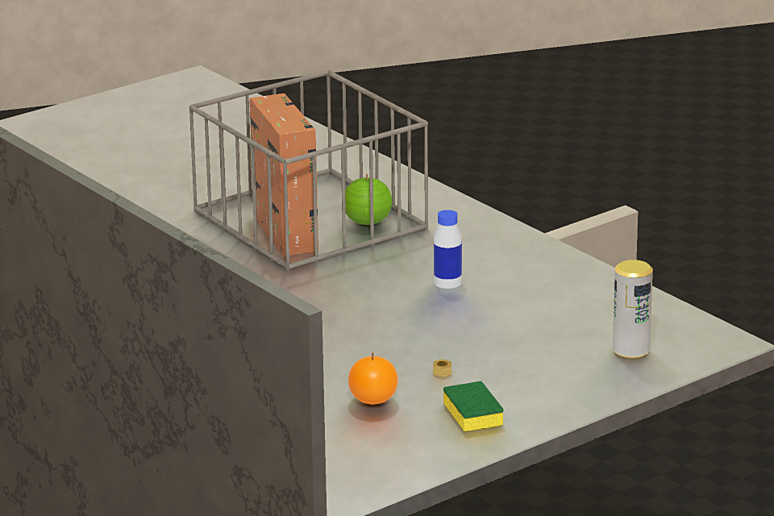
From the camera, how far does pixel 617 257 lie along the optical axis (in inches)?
217.18

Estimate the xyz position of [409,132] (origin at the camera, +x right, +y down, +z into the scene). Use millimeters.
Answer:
(35, -196, 4109)

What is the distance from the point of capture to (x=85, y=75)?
6.898m

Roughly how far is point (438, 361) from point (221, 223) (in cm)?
59.5

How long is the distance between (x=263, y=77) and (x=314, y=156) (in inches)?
122.57

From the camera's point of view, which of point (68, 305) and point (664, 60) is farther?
point (664, 60)

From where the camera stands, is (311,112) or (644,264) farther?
(311,112)

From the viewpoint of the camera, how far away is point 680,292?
5.839 m

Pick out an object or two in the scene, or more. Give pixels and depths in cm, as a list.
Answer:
- nut (442, 368): 367.8 cm
- can (632, 309): 369.0 cm

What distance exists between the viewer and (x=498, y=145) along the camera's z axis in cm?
662.0

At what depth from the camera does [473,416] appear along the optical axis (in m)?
3.530

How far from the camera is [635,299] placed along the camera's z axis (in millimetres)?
3683

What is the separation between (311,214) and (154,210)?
31.3cm

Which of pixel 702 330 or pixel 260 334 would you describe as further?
pixel 702 330

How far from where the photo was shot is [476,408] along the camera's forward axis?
3.543 m

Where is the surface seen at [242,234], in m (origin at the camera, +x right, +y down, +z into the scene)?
(-0.227, -0.037, 4.106)

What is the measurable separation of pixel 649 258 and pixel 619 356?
2.289 meters

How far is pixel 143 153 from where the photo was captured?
14.538 feet
